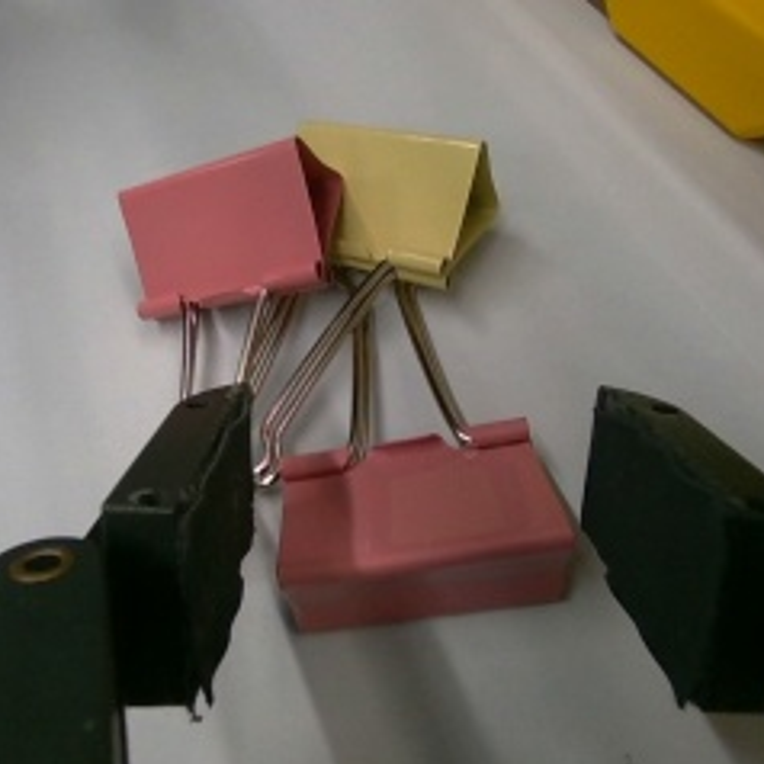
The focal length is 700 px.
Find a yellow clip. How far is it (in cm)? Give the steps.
Location: (402, 200)
Edge pixels: (386, 259), (402, 132)
Apparent span = sqrt((402 - 386)**2 + (259 - 132)**2) = 128 px
Real span ~ 2.5 cm
Depth = focal length * real span / apparent span = 700 * 2.5 / 128 = 13.7 cm
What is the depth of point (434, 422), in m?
0.130
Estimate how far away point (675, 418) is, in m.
0.082
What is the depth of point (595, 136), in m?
0.165
